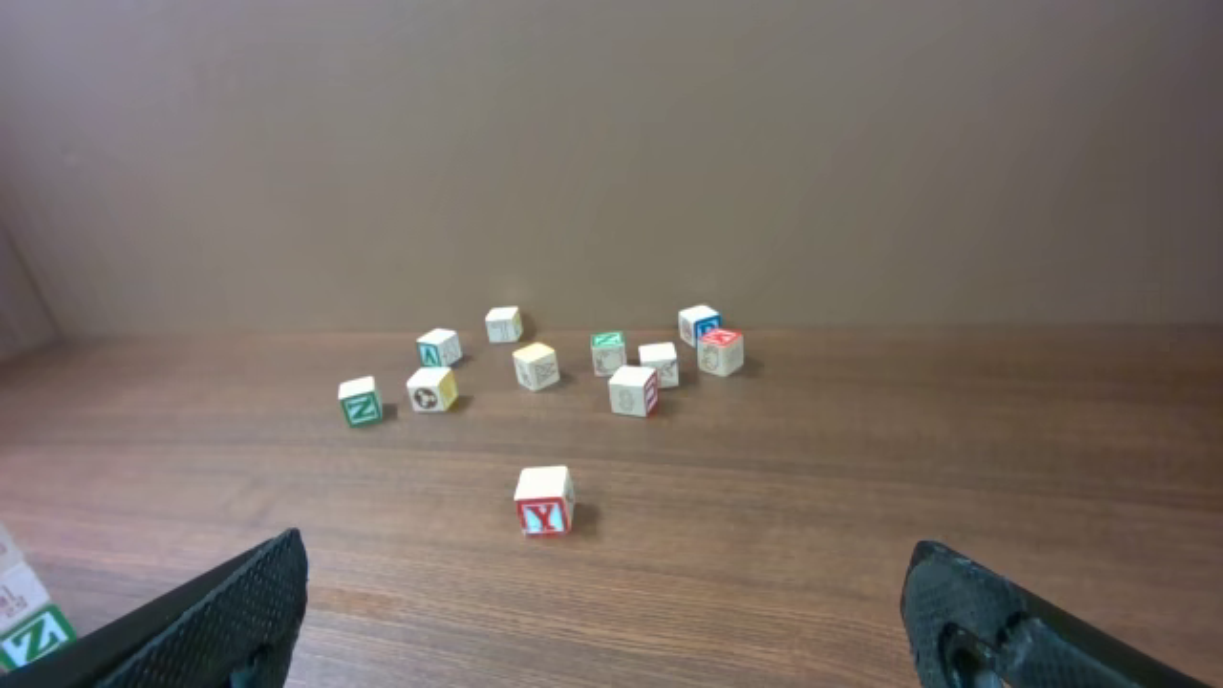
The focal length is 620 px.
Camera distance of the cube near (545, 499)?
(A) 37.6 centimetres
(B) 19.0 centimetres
(A) 37.6 centimetres
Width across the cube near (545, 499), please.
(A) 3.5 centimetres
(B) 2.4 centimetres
(A) 3.5 centimetres
